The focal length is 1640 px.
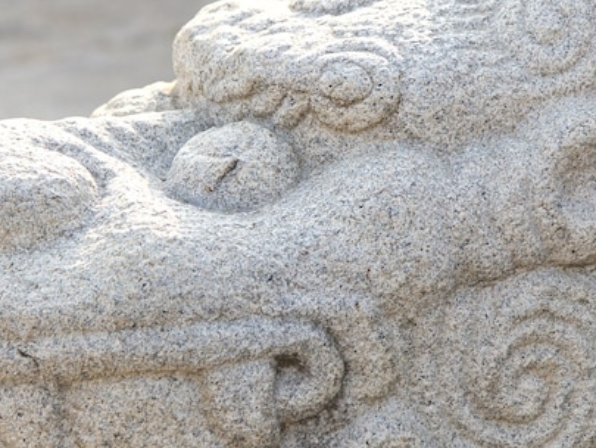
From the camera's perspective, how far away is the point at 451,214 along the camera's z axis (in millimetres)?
1446

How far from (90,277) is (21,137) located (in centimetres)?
18

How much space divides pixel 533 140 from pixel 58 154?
0.43 m

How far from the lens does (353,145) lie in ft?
4.92

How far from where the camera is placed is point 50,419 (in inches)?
53.6

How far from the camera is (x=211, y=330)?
4.50ft

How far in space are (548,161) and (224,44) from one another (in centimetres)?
33

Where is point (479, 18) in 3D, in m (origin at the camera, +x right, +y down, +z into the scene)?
(0.17, -0.19, 1.54)

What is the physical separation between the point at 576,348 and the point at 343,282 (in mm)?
232

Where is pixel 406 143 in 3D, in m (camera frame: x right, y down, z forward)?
(0.10, -0.07, 1.49)

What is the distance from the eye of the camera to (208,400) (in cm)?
138

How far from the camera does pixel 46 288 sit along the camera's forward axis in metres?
1.37

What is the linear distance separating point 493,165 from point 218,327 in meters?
0.30

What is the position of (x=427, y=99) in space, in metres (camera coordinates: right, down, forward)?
(0.12, -0.11, 1.48)

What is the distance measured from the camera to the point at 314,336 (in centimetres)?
140

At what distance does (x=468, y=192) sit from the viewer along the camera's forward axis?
4.78 feet

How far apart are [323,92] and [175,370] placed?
30cm

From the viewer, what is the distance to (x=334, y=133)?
4.94ft
